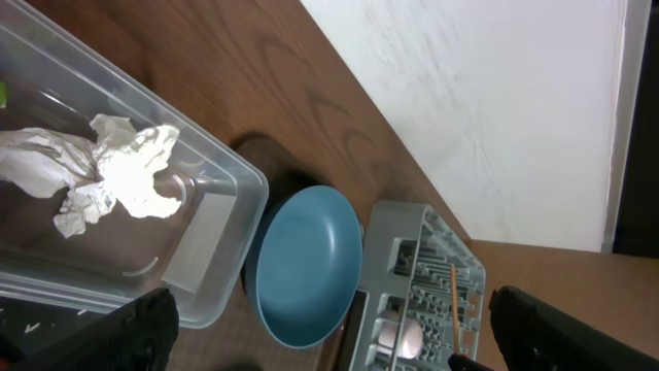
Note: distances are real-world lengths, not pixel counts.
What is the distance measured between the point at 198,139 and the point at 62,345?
8.19 inches

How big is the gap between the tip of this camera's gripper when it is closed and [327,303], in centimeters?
40.6

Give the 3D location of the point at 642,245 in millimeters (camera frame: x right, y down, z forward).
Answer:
(785, 151, 838)

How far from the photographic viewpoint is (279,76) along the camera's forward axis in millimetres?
439

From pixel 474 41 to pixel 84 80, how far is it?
0.439 m

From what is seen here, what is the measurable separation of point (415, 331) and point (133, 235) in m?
0.439

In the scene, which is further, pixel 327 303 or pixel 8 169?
pixel 327 303

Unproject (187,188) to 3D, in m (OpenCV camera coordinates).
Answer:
(-0.145, 0.002, 0.336)

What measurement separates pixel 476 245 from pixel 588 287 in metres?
0.319

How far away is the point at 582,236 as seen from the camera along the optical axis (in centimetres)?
88.6

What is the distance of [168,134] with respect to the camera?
0.231 m

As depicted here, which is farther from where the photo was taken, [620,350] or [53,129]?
[53,129]

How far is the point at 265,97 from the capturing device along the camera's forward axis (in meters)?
0.420

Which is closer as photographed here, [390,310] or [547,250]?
[390,310]

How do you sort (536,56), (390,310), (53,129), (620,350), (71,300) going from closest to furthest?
(620,350), (71,300), (53,129), (536,56), (390,310)

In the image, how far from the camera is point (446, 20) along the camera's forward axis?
430mm

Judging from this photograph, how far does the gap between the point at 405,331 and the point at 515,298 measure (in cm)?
48.9

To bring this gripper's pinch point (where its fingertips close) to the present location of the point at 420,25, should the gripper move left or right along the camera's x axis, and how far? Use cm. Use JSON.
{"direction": "right", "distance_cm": 12.0}

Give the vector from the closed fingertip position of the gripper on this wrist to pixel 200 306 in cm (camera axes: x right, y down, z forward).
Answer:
(-10.1, 6.0, 16.3)

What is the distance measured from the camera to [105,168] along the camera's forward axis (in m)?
0.223

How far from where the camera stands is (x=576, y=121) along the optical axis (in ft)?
1.714

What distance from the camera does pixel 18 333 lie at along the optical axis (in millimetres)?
237

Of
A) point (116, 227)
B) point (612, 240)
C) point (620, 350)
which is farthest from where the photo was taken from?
point (612, 240)

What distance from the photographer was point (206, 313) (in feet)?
0.829

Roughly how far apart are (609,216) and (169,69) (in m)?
0.926

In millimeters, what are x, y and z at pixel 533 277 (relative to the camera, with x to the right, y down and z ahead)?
(604, 274, 993)

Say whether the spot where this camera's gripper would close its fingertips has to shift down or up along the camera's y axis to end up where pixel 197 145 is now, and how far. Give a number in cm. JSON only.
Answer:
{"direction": "up", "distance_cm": 6.5}
